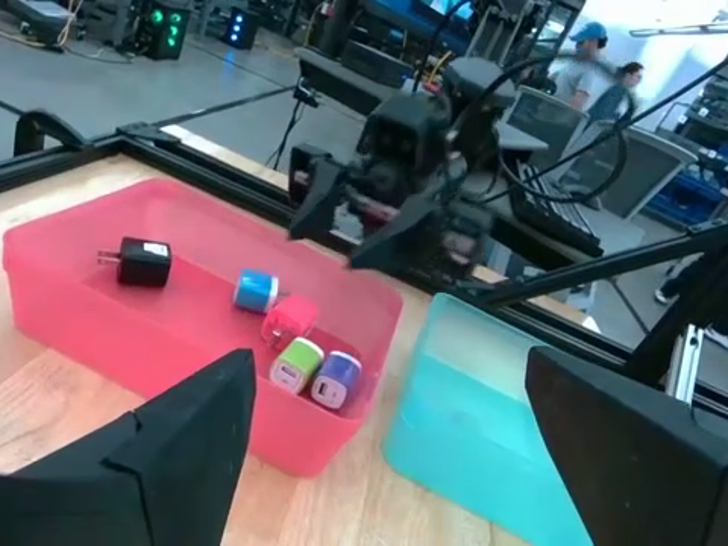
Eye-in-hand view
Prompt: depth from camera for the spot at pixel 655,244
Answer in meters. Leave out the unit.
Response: 0.577

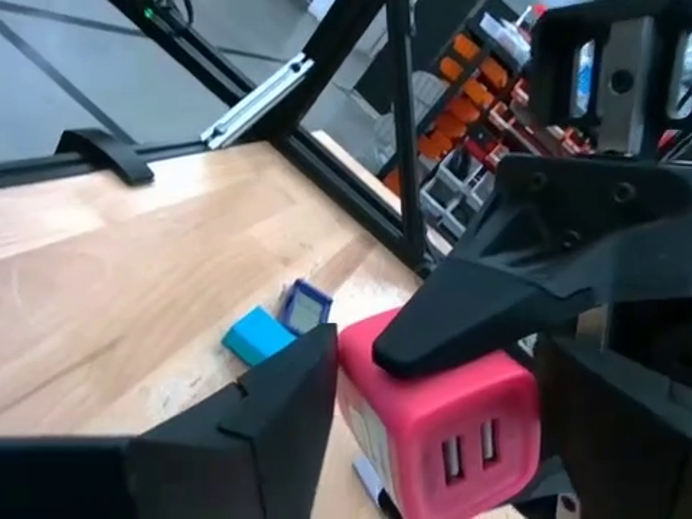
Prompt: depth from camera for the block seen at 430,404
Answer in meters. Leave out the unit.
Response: 0.085

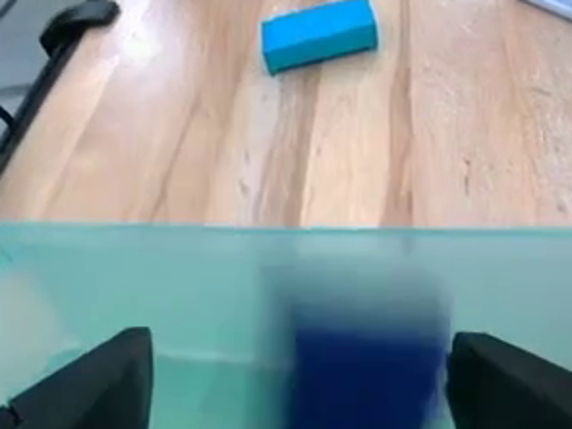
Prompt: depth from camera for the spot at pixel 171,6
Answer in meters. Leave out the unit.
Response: 0.447

